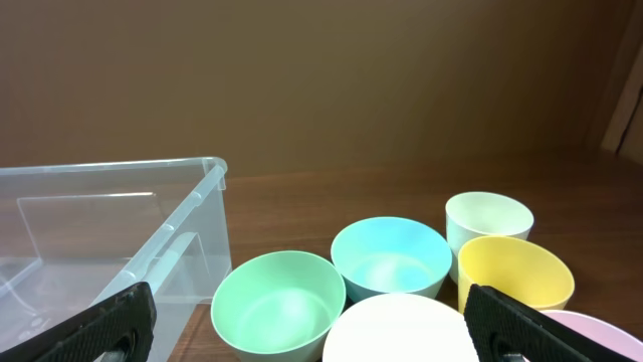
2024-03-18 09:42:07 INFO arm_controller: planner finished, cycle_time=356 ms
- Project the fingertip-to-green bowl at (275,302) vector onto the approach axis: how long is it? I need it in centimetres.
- 18.1cm
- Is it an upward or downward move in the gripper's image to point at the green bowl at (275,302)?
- Down
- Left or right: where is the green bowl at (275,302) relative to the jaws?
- Left
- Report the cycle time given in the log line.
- The cycle time is 356 ms.
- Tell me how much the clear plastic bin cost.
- Can't tell from the photo
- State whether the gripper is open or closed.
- The gripper is open.
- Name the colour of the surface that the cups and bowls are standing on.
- Dark brown
